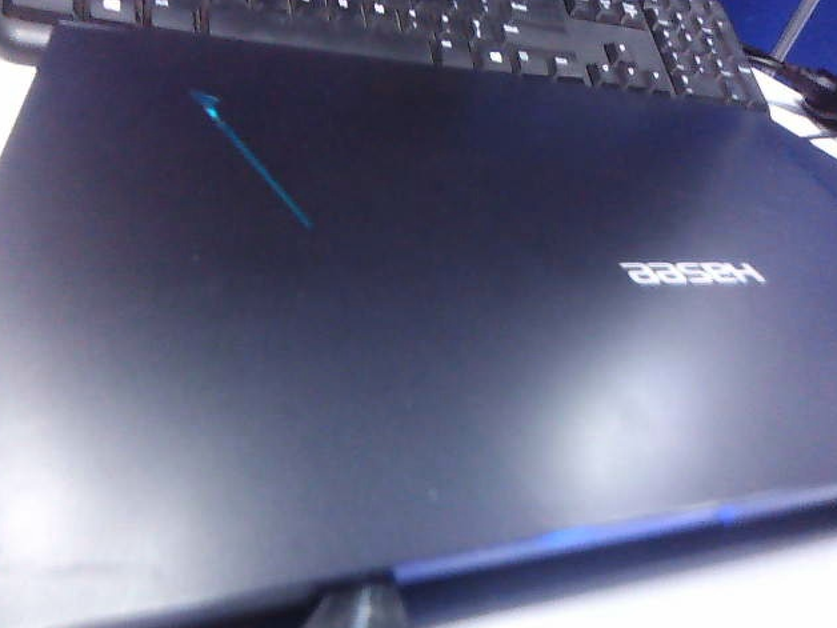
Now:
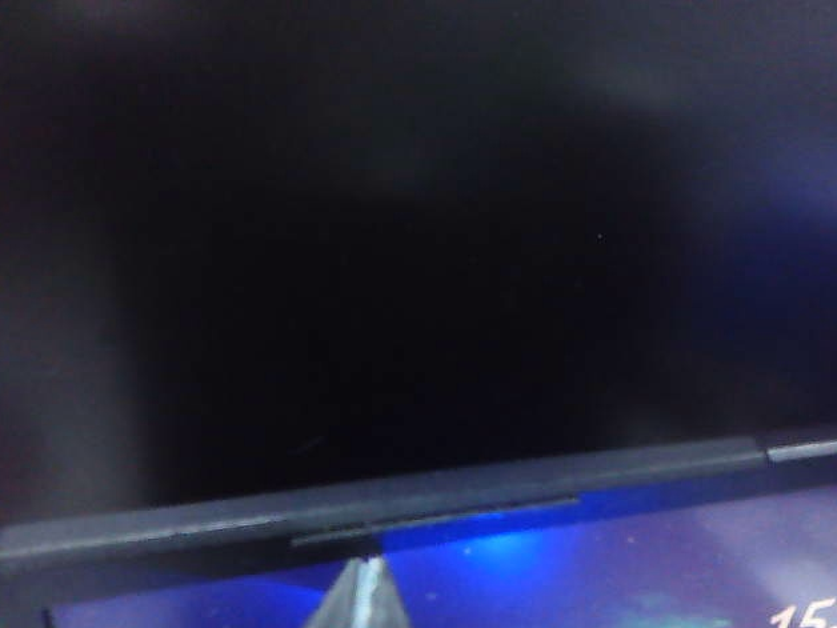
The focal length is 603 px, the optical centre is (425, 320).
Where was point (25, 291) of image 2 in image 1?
out of view
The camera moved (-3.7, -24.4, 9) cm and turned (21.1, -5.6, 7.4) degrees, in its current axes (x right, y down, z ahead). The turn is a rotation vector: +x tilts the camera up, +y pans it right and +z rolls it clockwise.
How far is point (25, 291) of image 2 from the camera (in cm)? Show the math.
In image 1: out of view, so can't triangulate
Depth by eye ≈ 17.5 cm
